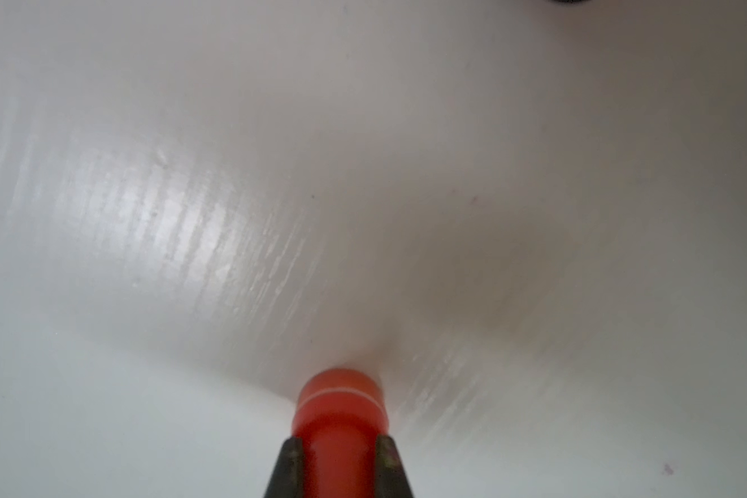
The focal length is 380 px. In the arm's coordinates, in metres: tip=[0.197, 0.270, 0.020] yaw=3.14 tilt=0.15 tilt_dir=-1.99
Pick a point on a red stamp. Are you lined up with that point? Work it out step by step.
Red stamp: at (338, 415)
Spot straight below the gripper: (336, 409)
Gap right in the image ≈ 0.000 m
Gap up in the image ≈ 0.013 m
Image right, in the arm's axes = (cos(yaw), sin(yaw)) = (cos(3.14), sin(3.14)) = (-1.000, 0.002)
Image up, in the arm's axes = (-sin(yaw), cos(yaw)) = (-0.002, -1.000)
Move = gap right * image right + gap up * image up = 0.000 * (-1.000, 0.002) + 0.013 * (-0.002, -1.000) = (0.000, -0.013) m
New position = tip + move = (0.197, 0.270) + (0.000, -0.013) = (0.197, 0.257) m
Distance to move = sqrt(0.000^2 + (-0.013)^2) = 0.013 m
Lined up (within 0.02 m)? 0.013 < 0.02, so yes
